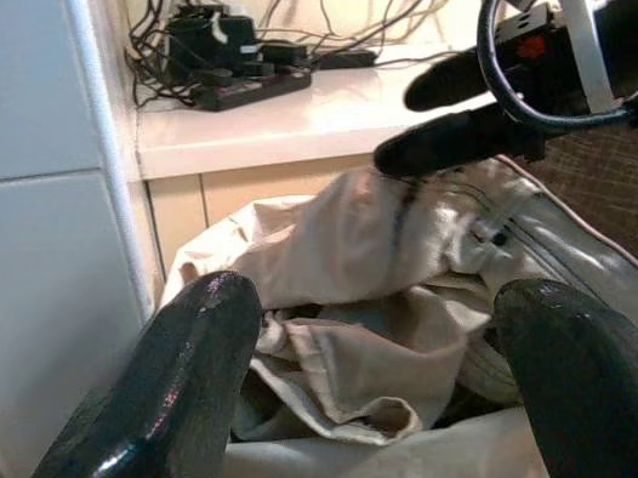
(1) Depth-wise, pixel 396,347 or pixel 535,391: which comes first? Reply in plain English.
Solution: Pixel 535,391, I think.
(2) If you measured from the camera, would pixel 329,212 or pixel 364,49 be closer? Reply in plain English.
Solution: Pixel 329,212 sits closer.
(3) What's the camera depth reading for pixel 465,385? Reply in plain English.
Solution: 12.4 inches or so.
